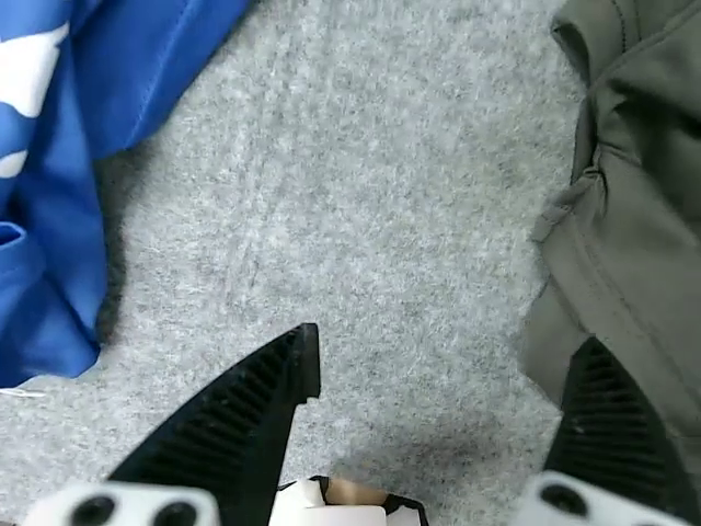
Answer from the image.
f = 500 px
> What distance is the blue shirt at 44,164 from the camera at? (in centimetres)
15.5 centimeters
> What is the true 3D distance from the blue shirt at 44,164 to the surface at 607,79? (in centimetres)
19.3 centimeters
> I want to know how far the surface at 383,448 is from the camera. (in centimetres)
24.9 centimeters
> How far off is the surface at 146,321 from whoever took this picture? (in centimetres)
22.0 centimeters
